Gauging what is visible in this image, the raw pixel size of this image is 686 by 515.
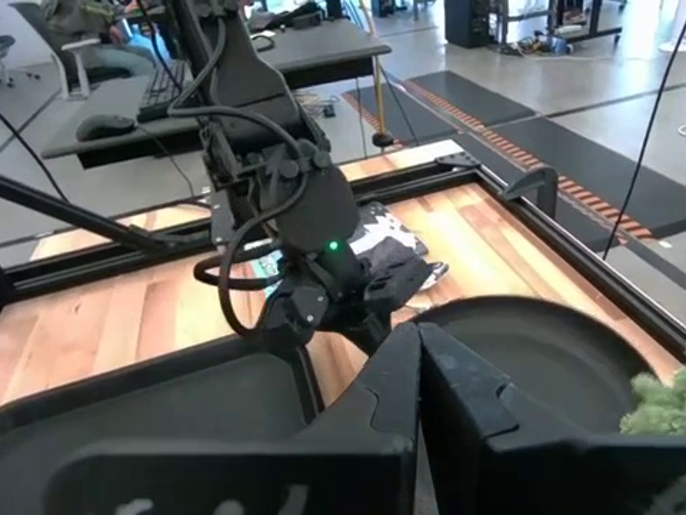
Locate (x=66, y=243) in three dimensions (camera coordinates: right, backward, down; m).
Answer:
(-0.448, -0.786, -0.022)

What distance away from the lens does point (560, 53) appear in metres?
4.26

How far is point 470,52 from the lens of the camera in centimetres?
473.2

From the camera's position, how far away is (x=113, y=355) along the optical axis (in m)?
0.56

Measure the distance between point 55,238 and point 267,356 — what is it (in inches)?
20.49

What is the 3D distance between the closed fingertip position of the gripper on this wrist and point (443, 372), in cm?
2.8

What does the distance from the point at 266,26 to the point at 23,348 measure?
1.09m

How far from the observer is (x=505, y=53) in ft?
14.83

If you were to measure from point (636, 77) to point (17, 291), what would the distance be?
4.23 m

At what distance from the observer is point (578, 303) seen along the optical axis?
0.50m

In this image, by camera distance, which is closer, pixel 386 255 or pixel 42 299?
pixel 386 255

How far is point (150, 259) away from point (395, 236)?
360 mm

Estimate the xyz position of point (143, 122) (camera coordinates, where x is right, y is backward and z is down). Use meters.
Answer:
(-0.440, -1.063, -0.300)

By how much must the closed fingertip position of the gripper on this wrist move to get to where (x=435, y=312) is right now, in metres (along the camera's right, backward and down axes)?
(0.079, -0.371, 0.038)

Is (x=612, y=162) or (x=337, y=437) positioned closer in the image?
(x=337, y=437)

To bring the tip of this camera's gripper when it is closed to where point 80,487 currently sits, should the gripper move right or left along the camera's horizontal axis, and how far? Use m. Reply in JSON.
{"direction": "left", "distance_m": 0.039}

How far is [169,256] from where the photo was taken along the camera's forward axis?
2.311 ft

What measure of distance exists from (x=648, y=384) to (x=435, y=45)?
5.45 meters

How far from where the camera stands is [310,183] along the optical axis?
0.34m

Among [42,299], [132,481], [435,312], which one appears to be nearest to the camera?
[132,481]

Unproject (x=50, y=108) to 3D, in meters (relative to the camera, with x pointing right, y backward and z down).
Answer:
(-2.635, -4.382, -1.353)

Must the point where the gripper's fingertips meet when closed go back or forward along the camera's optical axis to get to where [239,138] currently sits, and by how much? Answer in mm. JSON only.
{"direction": "forward", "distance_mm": 266}

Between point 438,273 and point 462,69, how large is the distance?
13.834 feet

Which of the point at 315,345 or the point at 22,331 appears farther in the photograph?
the point at 22,331

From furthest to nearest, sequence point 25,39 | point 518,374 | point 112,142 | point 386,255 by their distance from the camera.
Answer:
point 25,39 > point 112,142 > point 386,255 > point 518,374

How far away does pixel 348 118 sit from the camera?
3574 mm

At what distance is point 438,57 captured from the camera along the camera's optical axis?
15.383ft
